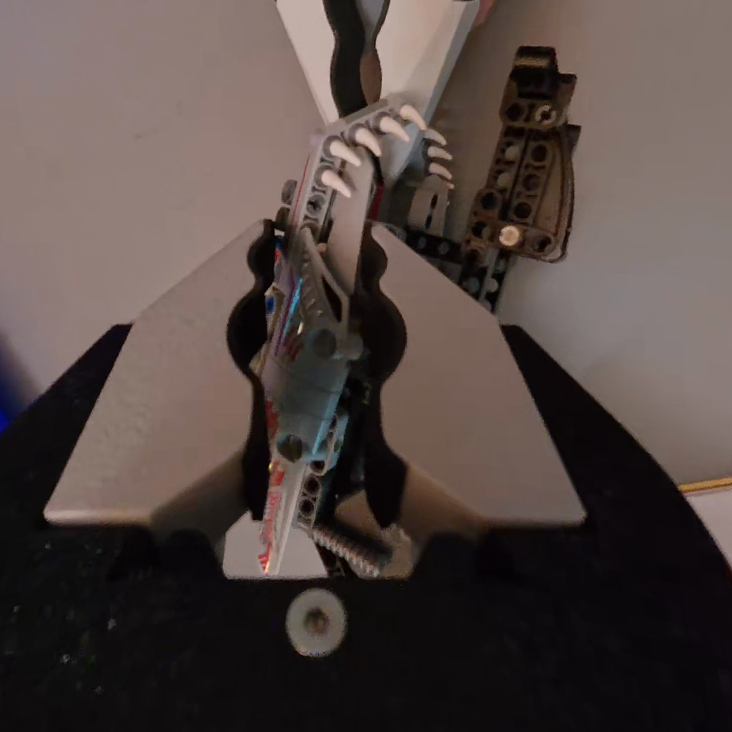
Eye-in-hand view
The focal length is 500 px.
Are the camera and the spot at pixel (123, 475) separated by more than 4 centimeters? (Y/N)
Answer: Y
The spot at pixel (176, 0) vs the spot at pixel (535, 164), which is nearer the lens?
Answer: spot at pixel (535, 164)
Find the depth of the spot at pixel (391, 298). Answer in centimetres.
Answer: 10.3
